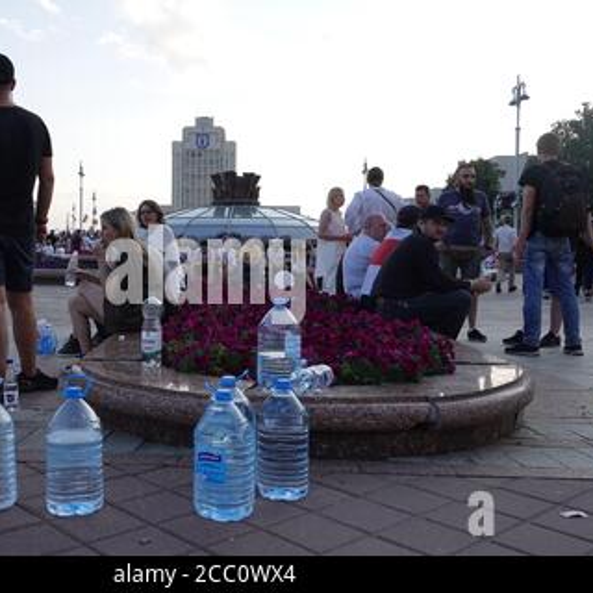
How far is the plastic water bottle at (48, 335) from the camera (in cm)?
755.5
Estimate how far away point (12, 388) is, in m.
4.812
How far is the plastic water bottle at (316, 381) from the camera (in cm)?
404.9
